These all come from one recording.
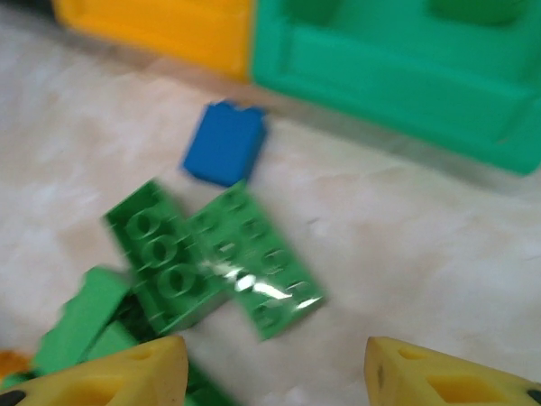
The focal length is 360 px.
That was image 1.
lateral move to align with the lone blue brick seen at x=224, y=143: left by 2.4 cm
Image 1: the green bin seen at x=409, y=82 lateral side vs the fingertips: right
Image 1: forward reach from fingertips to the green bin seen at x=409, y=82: 7.2 cm
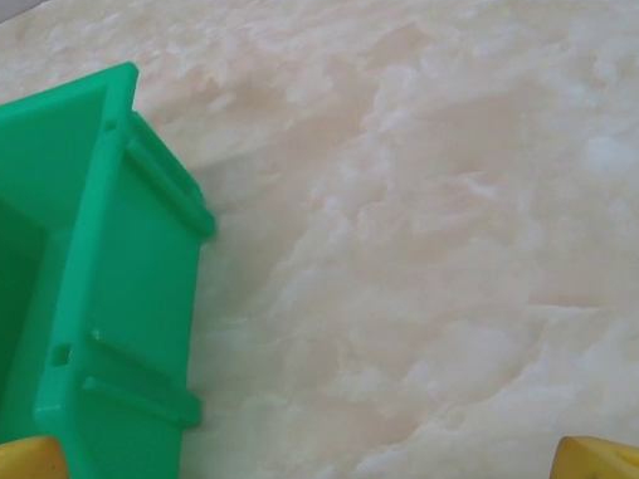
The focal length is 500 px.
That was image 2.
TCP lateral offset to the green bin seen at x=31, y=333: left by 14.0 cm
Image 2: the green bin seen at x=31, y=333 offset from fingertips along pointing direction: 14.5 cm
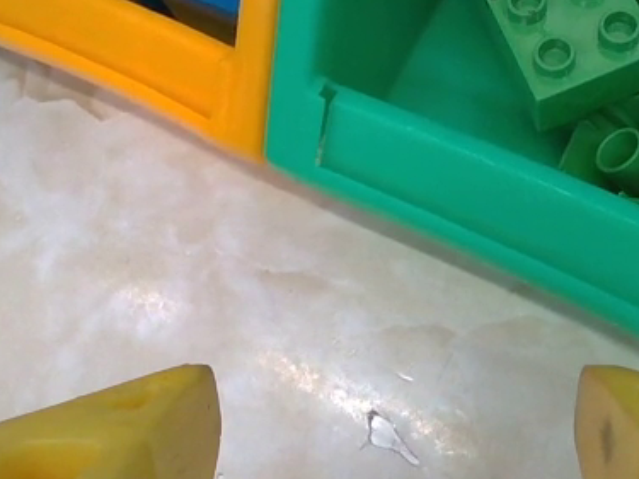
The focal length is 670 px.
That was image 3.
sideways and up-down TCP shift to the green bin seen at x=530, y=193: right by 2.9 cm; up by 0.1 cm
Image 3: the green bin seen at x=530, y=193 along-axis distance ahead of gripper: 5.7 cm
